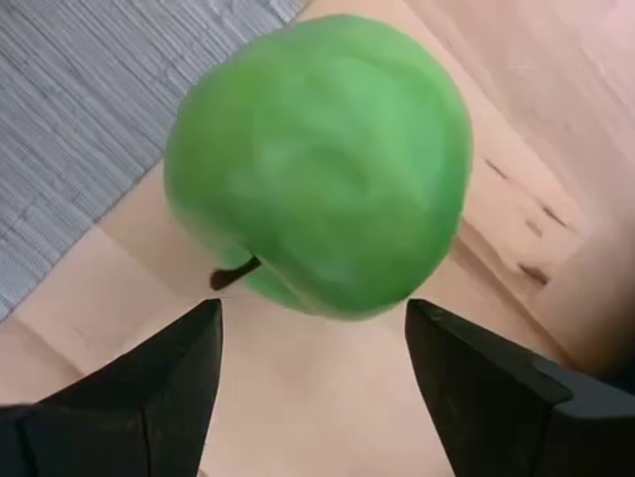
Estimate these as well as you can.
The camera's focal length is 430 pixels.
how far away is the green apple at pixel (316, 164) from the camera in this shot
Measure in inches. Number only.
3.7
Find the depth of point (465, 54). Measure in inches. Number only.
6.8
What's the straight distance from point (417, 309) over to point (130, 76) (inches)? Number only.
4.9
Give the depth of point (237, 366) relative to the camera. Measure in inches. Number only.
6.5
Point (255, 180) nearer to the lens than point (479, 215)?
Yes
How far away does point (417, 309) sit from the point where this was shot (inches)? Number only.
4.0
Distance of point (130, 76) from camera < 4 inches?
No
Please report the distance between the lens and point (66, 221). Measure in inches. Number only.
5.8
